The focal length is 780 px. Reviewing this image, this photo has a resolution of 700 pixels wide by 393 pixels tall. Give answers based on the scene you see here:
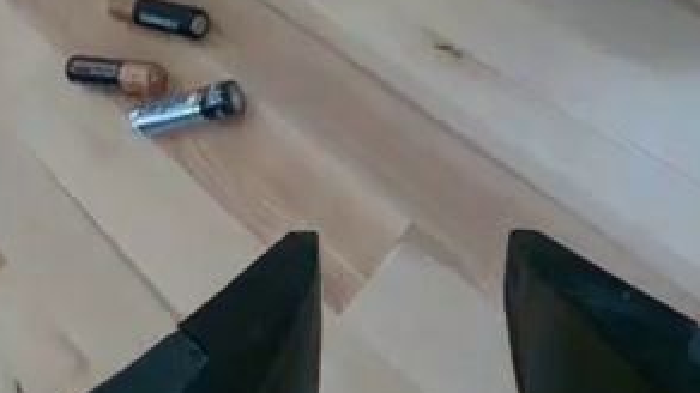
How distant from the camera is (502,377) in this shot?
26.2 cm

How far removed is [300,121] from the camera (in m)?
0.31

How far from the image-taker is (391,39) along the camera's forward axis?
0.986 feet

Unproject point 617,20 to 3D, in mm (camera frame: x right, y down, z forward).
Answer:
(92, -61, 267)

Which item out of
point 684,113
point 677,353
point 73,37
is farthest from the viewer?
point 73,37

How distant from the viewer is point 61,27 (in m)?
0.37

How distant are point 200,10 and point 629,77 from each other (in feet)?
0.58

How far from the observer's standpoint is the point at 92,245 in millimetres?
340

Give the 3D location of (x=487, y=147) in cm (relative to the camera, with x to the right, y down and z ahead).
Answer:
(4.8, -1.8, 27.8)

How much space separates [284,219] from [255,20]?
88 mm

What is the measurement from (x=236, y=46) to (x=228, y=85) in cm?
2.5

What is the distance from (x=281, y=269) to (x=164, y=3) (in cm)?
27.0

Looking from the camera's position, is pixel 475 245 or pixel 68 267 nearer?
pixel 475 245

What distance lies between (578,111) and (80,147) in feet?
0.72

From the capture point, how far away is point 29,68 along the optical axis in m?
0.38

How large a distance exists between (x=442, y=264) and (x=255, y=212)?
0.08 m

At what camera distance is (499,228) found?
0.27m

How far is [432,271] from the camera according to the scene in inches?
10.93

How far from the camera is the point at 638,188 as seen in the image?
0.26 metres

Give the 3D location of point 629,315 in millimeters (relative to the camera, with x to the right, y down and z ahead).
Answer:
(28, 12, 80)

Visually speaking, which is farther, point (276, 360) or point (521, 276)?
point (521, 276)

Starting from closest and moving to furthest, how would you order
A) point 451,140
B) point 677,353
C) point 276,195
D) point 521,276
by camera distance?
point 677,353 < point 521,276 < point 451,140 < point 276,195
